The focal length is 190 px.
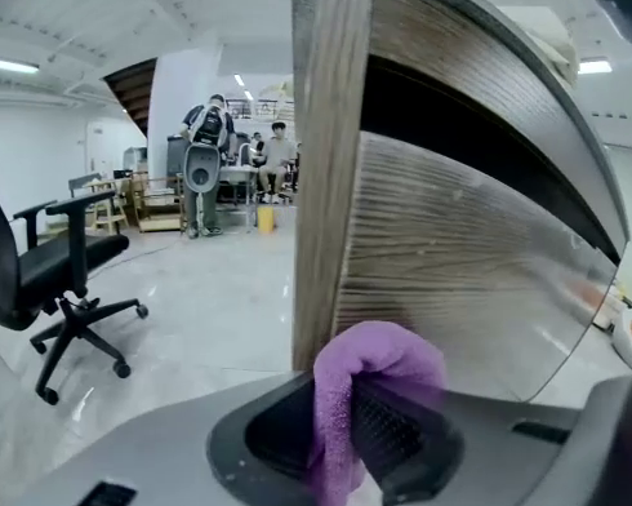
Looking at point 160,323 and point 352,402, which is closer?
point 352,402

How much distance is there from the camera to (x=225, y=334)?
0.80 metres

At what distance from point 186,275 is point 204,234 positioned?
1.05 meters

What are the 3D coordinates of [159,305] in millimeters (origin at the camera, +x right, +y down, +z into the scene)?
(-879, 268, 901)

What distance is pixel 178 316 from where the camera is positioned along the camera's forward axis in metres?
0.85

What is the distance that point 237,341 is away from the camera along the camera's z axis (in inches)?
30.40

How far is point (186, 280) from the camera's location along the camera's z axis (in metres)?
1.19

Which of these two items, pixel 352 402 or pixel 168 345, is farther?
pixel 168 345

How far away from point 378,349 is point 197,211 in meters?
2.45

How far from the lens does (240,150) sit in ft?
7.73

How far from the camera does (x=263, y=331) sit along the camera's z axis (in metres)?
0.86

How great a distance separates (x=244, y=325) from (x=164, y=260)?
1141 mm

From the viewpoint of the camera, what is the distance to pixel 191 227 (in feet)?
6.71

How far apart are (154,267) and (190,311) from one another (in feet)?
2.48

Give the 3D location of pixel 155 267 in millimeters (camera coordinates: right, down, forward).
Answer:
(-1257, 84, 1290)

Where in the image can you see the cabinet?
(326,168)

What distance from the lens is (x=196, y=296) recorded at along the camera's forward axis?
104.2cm
